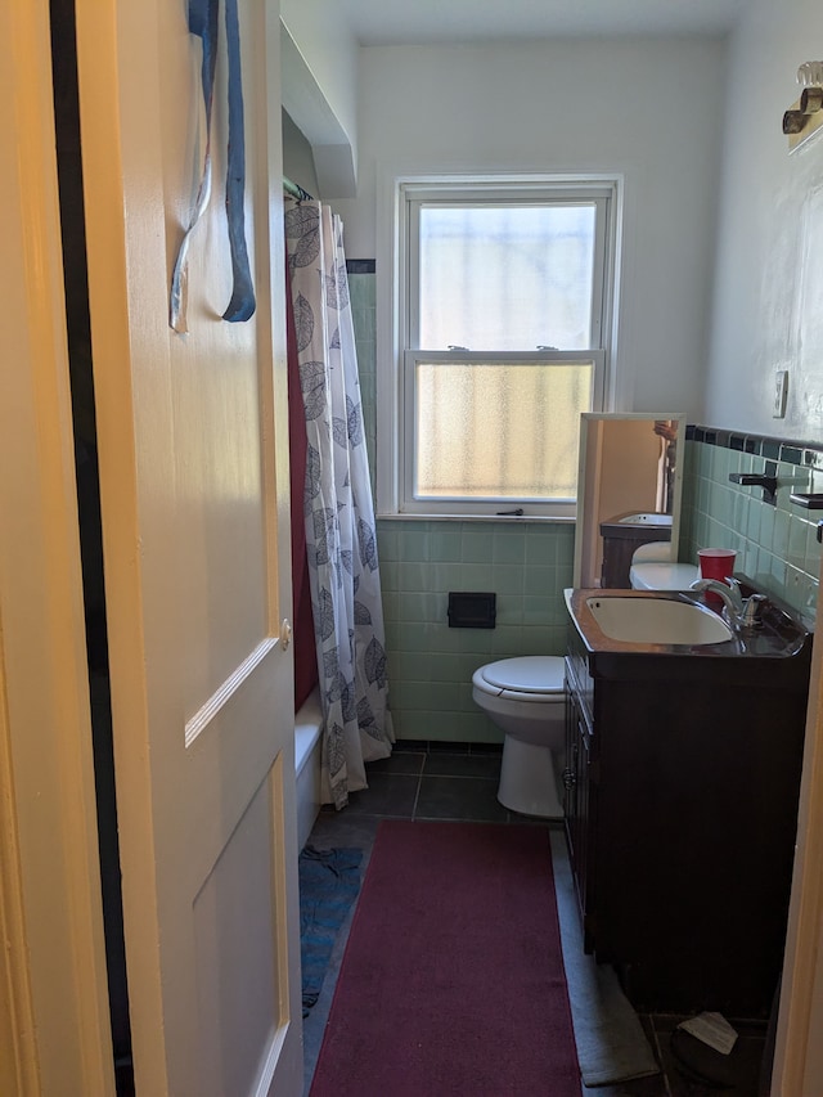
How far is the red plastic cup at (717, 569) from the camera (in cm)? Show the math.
Endpoints: (697, 564), (735, 564)
True span ≈ 10.5 cm
Span in pixels = 735 - 697 = 38 px
Focal length ≈ 820 px
Distance from the camera = focal length · true span / span in pixels = 820 · 10.5 / 38 = 226.6 cm
